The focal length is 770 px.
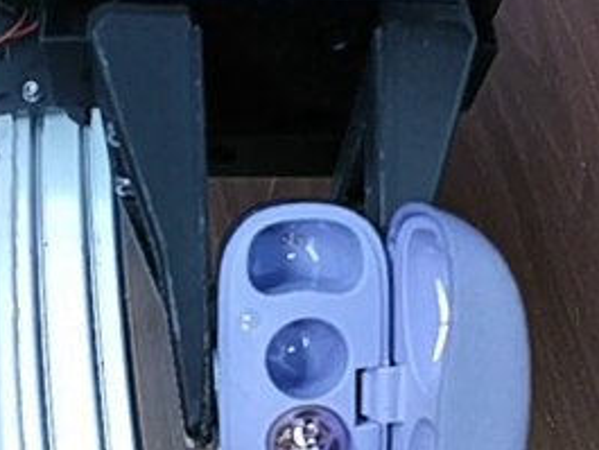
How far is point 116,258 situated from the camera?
0.412m

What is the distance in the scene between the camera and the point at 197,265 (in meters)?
0.128

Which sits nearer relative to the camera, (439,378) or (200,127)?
(439,378)

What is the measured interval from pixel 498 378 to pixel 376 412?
0.024 m

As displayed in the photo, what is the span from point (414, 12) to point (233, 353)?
0.072 metres

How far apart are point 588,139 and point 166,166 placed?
393mm

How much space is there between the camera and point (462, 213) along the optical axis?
1.438ft

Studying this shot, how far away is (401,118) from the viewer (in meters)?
0.135

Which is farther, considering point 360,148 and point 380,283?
point 360,148

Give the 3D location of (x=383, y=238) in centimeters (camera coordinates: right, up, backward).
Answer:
(1.4, -0.2, -12.7)

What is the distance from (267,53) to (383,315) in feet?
0.202

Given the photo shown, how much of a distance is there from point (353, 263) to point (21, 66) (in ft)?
1.239

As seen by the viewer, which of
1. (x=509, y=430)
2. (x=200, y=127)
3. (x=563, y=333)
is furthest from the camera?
(x=563, y=333)

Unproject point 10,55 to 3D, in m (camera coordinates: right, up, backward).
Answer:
(-0.179, 0.102, -0.442)

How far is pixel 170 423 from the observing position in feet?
1.257

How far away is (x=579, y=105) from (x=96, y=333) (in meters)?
0.327

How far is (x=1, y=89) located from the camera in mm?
434

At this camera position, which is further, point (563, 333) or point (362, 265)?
point (563, 333)

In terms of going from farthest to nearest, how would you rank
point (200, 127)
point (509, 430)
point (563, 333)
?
point (563, 333) → point (200, 127) → point (509, 430)

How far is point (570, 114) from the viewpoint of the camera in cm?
46.9

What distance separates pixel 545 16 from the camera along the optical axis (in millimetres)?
496

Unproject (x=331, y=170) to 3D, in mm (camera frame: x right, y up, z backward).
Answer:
(8, 14, -192)

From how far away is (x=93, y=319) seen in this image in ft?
1.306
